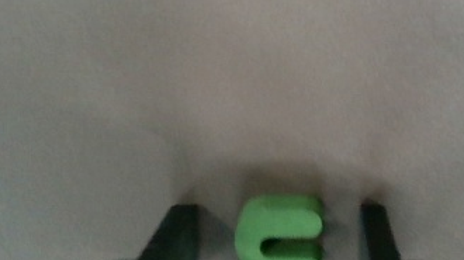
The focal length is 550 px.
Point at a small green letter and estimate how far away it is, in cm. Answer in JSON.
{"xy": [279, 226], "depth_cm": 14.4}
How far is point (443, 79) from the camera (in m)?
0.143
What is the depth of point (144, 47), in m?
0.143
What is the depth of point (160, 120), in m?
0.147
